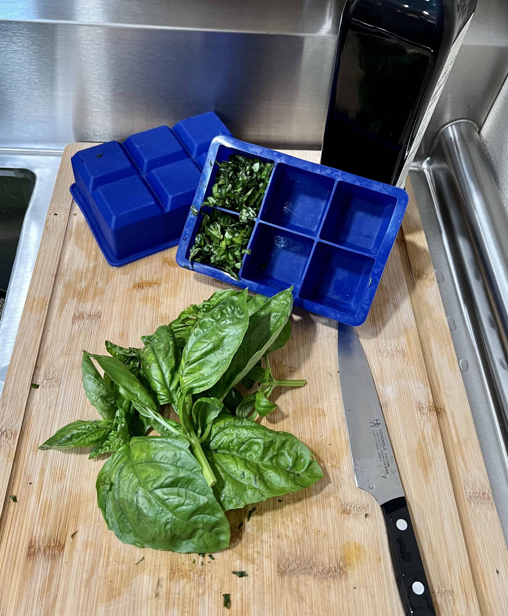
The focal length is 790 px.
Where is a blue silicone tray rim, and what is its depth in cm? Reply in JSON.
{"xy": [315, 239], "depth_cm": 63.3}
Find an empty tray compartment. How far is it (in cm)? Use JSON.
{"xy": [358, 218], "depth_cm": 65.8}
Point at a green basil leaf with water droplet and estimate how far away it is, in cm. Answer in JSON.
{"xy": [160, 497], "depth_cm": 52.7}
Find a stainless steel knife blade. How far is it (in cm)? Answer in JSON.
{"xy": [366, 422], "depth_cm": 61.0}
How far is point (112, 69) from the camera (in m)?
0.750
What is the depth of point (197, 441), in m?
0.564
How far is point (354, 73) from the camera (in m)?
0.590
